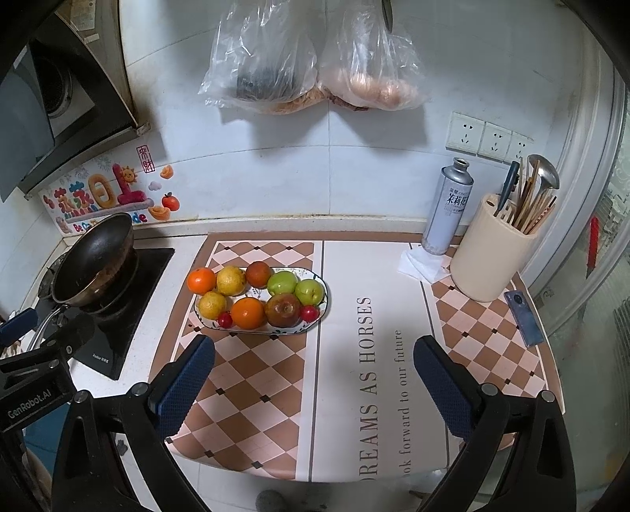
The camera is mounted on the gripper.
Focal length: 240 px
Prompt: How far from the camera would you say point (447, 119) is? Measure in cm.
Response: 38.2 centimetres.

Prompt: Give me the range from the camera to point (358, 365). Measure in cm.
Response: 38.9 centimetres.

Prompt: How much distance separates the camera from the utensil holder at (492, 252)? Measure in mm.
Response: 371 millimetres.

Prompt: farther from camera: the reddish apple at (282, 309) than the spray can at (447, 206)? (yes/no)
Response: No.

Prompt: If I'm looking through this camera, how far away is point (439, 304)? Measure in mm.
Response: 461 millimetres.

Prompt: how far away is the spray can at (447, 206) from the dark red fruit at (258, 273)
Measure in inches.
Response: 16.6 inches.

